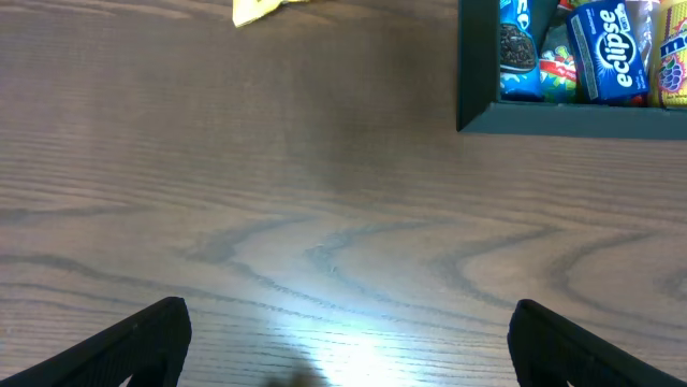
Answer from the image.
Give the horizontal offset in the image from the fingertips to the blue packet seen at x=612, y=74. Looks like 200 mm right.
If we only count the gripper's forward direction, how far is the blue packet seen at x=612, y=74 from the fingertips? The blue packet seen at x=612, y=74 is 201 mm ahead.
